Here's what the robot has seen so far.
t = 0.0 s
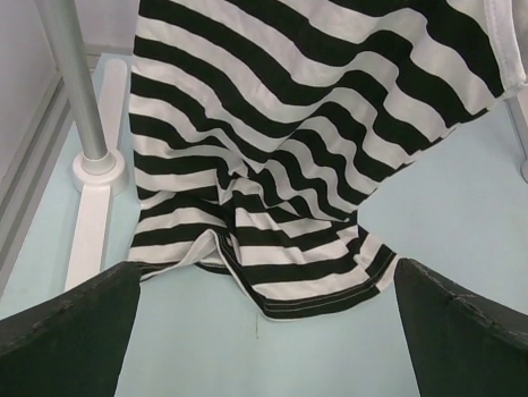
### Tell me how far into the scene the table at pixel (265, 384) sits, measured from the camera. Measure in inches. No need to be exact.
The distance from the camera to the table at pixel (265, 384) comes out to 15 inches.

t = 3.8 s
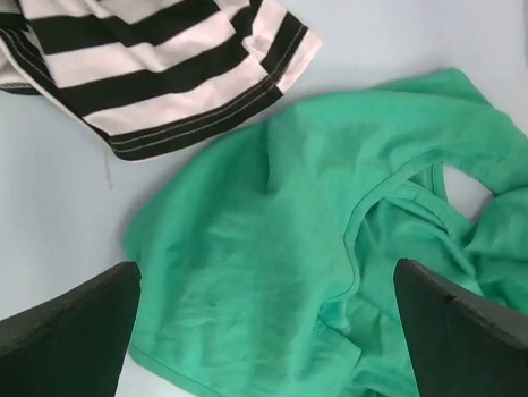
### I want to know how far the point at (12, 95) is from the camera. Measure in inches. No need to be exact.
Seen from the camera, the point at (12, 95) lies at a depth of 11 inches.

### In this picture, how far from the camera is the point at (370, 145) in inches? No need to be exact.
The estimated depth of the point at (370, 145) from the camera is 13 inches.

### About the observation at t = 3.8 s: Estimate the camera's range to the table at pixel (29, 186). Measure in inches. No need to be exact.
Along the camera's viewing axis, the table at pixel (29, 186) is 11 inches out.

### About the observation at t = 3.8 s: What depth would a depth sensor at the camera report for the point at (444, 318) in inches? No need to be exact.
The point at (444, 318) is at a depth of 4 inches.

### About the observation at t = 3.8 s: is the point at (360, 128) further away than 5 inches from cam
Yes.

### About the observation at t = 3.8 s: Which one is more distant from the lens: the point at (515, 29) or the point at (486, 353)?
Comparing how far the point at (515, 29) and the point at (486, 353) are from the camera, the farther is the point at (515, 29).

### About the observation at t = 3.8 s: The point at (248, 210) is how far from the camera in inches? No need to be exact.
The point at (248, 210) sits 11 inches from the camera.

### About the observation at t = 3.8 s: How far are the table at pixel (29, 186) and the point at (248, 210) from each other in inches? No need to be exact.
The actual distance between the table at pixel (29, 186) and the point at (248, 210) is close to 6 inches.

